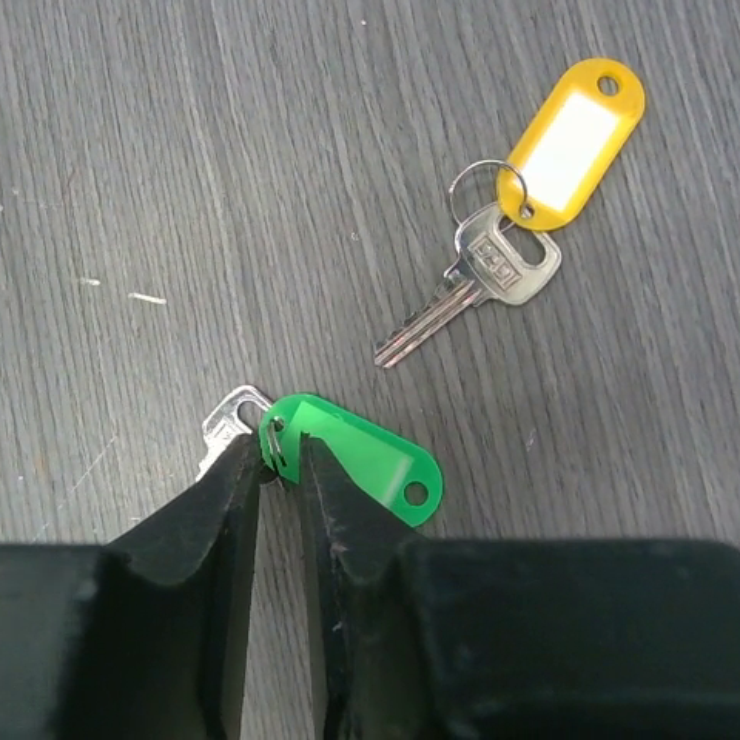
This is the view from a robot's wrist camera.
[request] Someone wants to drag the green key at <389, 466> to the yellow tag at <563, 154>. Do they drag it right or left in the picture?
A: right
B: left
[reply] A: right
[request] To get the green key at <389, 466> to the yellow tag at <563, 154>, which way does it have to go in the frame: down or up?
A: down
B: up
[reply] B: up
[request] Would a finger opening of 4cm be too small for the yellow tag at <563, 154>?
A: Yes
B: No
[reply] B: No
